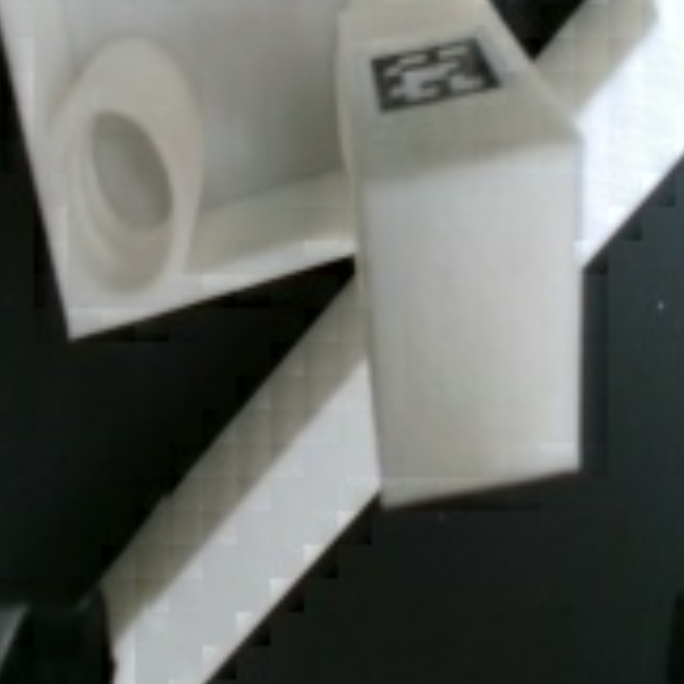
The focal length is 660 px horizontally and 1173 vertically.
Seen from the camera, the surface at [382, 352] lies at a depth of 98 millimetres.
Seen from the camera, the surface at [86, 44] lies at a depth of 170 millimetres.
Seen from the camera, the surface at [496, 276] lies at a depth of 95 millimetres.
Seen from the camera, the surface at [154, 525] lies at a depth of 204 millimetres.
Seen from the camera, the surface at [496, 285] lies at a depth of 96 millimetres.
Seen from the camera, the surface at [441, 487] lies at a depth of 104 millimetres.
